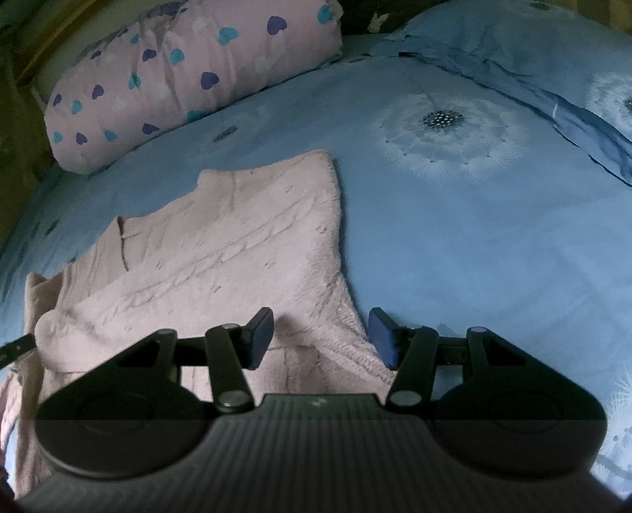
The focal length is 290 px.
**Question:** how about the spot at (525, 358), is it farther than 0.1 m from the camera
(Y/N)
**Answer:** N.

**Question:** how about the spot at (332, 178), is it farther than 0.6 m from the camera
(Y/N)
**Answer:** N.

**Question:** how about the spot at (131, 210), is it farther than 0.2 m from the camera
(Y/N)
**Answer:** Y.

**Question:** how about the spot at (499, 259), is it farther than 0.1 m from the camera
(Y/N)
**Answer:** Y.

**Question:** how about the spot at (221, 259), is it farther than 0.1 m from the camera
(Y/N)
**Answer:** Y.

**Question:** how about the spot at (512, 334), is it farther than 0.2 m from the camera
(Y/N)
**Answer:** N.

